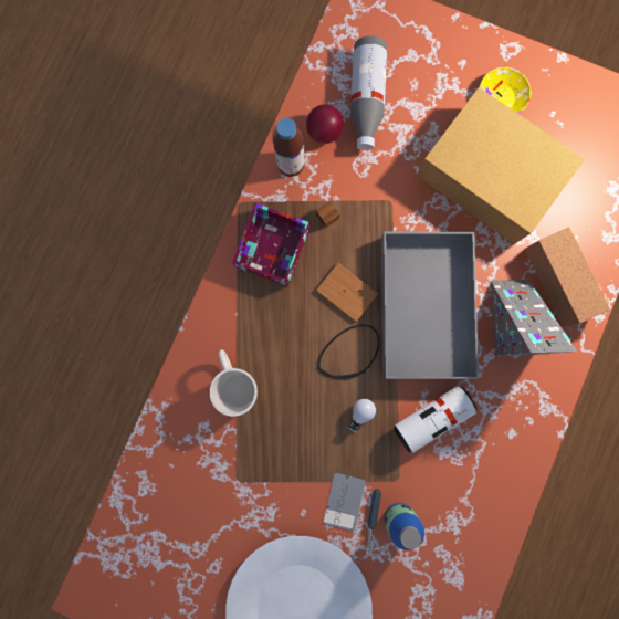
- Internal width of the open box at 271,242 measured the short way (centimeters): 8.9
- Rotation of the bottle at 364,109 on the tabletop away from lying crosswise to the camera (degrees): 87
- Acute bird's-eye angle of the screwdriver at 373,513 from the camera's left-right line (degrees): 80
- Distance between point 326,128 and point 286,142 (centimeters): 11.1
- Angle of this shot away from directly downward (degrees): 6
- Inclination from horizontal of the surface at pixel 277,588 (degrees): 0
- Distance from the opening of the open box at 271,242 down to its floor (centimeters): 3.3
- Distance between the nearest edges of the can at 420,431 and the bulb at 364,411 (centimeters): 3.6
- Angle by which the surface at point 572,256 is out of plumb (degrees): 90
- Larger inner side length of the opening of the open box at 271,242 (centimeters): 10.1
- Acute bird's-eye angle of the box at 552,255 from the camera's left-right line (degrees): 66
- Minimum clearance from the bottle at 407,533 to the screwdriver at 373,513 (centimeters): 1.1
